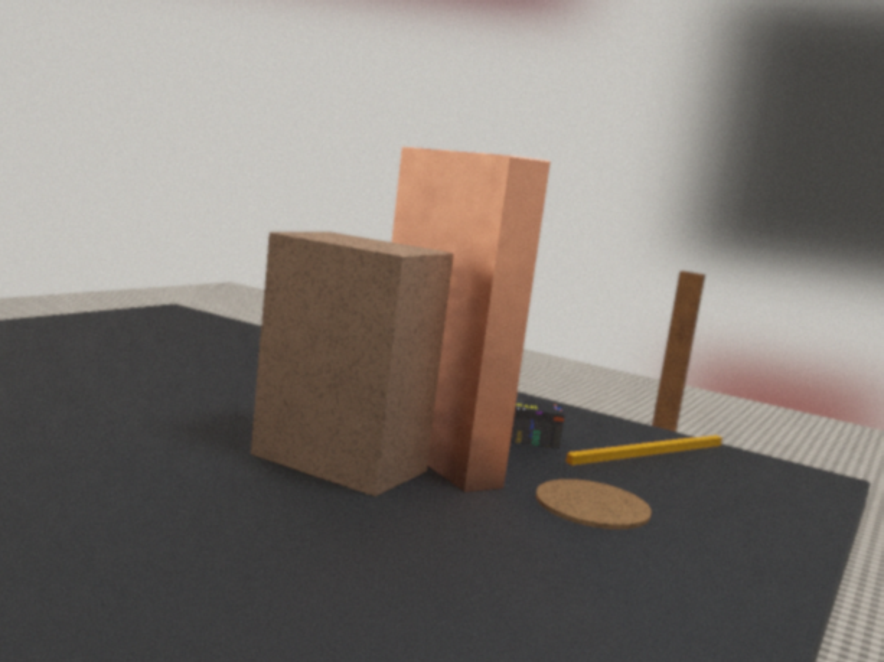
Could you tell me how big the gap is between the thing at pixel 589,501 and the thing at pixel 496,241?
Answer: 0.026 metres.
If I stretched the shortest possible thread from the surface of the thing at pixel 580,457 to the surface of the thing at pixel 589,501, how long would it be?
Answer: 0.048 metres.
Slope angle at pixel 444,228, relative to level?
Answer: 90 deg.
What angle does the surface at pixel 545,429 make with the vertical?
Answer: 0 deg.
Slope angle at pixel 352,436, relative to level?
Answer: 90 deg.
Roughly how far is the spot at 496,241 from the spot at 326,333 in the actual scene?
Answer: 0.144 metres.
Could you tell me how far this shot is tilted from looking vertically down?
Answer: 80 deg.
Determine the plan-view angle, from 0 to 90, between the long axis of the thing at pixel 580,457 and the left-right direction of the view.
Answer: 35 deg.
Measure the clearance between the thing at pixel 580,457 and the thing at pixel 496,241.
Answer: 0.098 metres.
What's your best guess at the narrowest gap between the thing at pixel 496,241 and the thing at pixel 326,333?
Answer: 0.008 metres.
